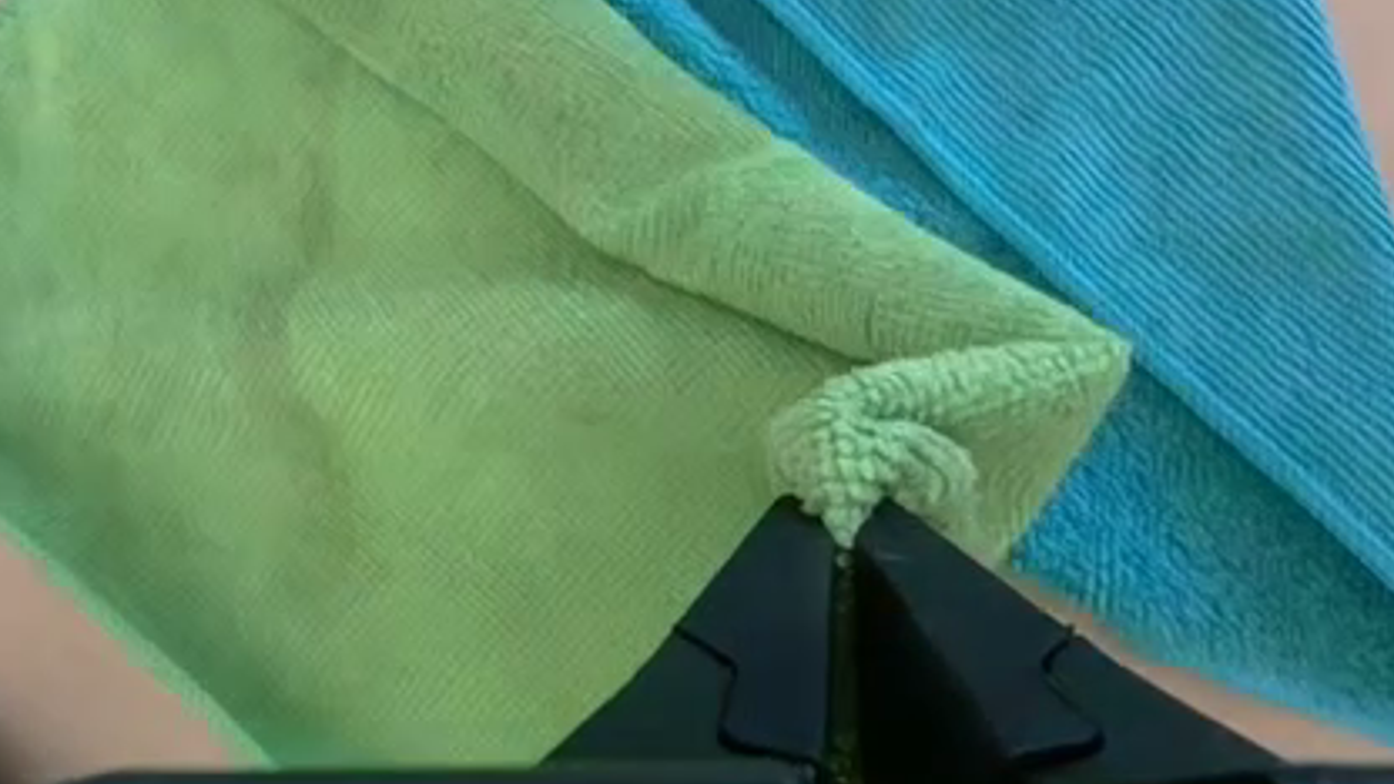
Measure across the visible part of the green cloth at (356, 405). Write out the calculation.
Actual size ~ 15.4 cm
Endpoints: (165, 676), (626, 25)
Size in the image = sqrt((626 - 165)**2 + (676 - 25)**2) = 798 px
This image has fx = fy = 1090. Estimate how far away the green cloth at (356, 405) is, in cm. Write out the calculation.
Depth = focal length * actual size / size in the image = 1090 * 15.4 / 798 = 21.0 cm
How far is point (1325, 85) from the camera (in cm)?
17.9
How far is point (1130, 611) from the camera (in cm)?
18.2
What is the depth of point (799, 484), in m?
0.105
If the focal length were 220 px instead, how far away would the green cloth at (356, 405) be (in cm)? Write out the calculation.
Depth = focal length * actual size / size in the image = 220 * 15.4 / 798 = 4.2 cm
